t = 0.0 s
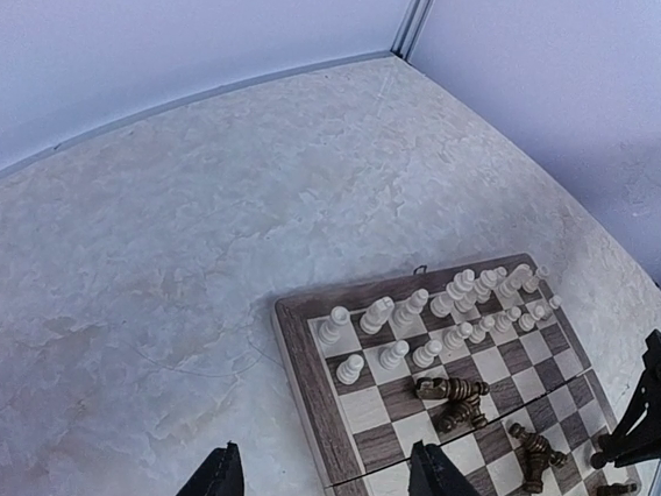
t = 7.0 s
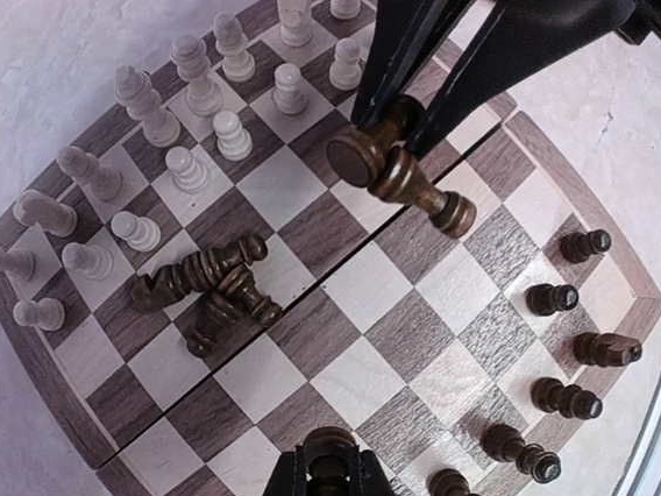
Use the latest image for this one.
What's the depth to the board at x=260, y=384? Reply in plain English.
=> Roughly 16.8 cm.
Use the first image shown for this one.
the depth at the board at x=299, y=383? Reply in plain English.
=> Depth: 27.4 cm.
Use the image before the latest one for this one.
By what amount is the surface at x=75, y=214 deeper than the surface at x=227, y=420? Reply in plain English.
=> Close to 6.6 cm.
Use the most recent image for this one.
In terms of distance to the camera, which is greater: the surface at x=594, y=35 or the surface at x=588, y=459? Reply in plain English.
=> The surface at x=588, y=459, it's more distant.
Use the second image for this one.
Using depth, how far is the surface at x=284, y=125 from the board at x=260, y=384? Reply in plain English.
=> Roughly 12.0 cm in a straight line.
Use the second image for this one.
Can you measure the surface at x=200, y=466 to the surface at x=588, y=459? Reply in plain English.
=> ~21.6 cm
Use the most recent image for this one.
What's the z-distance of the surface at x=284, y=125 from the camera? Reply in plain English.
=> It's about 19.0 cm away.
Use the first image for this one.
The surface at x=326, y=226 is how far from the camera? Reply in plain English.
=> Looks like 40.1 cm.
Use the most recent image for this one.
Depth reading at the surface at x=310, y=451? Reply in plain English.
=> The depth is 9.4 cm.
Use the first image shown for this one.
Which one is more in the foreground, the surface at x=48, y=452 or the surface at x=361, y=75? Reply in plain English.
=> Should be the surface at x=48, y=452.
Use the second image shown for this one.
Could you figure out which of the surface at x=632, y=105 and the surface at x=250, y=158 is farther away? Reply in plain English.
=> The surface at x=632, y=105 is deeper.
